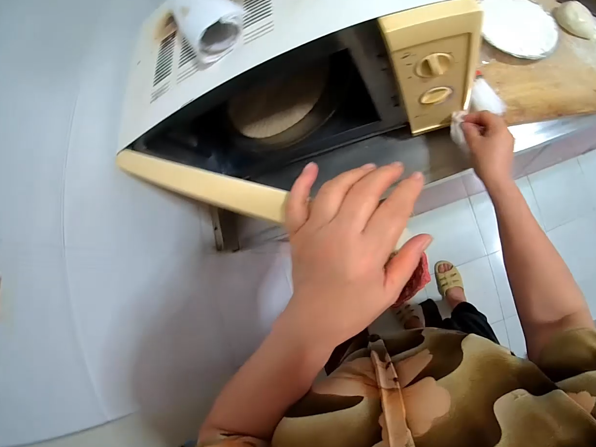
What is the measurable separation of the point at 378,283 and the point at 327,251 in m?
0.043

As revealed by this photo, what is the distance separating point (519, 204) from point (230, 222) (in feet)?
1.789

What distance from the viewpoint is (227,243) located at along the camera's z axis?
24.66 inches

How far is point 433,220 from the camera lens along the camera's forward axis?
1.607m

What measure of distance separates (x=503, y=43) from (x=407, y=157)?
0.319 meters

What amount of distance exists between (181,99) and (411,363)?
0.396 metres

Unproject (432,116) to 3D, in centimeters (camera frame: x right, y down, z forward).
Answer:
(20.1, -16.3, 40.2)

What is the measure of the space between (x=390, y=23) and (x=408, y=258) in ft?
0.692

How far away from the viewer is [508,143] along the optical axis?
338 mm

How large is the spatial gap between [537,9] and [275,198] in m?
0.673

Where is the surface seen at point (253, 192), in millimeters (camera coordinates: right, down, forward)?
(-40, -27, 260)

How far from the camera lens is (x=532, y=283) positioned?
0.844 ft

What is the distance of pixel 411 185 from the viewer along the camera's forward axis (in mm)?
201

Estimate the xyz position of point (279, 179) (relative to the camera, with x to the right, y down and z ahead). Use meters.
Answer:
(-0.038, -0.090, 0.609)

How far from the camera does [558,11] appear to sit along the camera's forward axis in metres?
0.335

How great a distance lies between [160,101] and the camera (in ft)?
1.145

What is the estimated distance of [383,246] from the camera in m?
0.192

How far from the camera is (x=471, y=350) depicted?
9.05 inches
